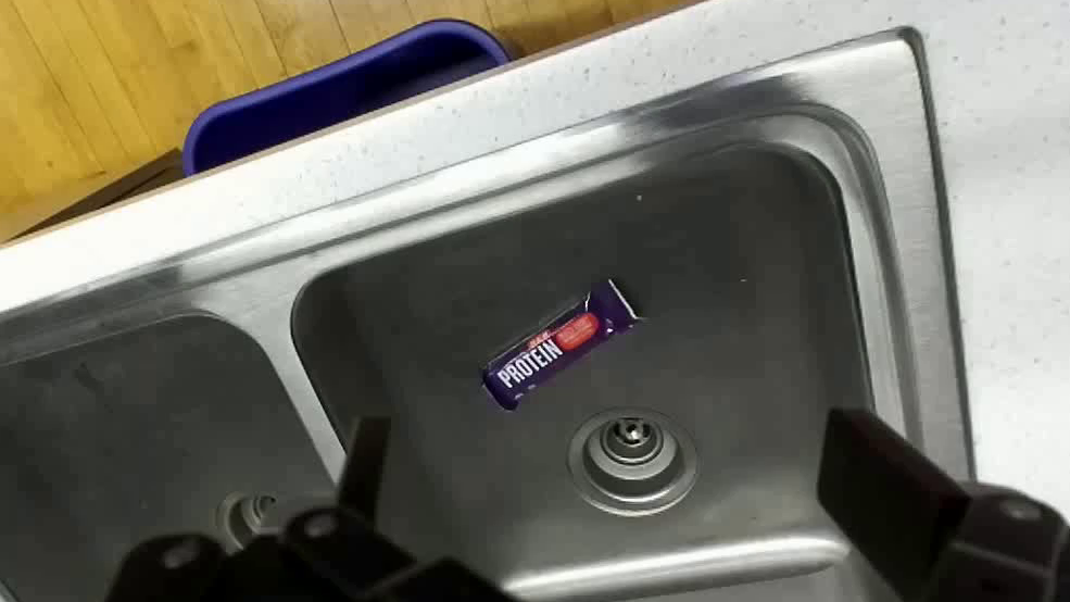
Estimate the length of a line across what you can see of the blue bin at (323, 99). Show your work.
True size ≈ 35.7 cm
Edges: (184, 144), (491, 34)
Size in pixels = √((491 − 184)² + (144 − 34)²) = 326 px
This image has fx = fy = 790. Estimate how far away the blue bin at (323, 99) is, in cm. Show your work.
Depth = focal length × true size / size in pixels = 790 × 35.7 / 326 = 86.5 cm
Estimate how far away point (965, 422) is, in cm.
49.4
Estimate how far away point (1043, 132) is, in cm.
41.1
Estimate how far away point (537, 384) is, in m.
0.67
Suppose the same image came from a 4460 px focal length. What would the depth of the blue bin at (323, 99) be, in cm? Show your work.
Depth = focal length × true size / size in pixels = 4460 × 35.7 / 326 = 488.4 cm
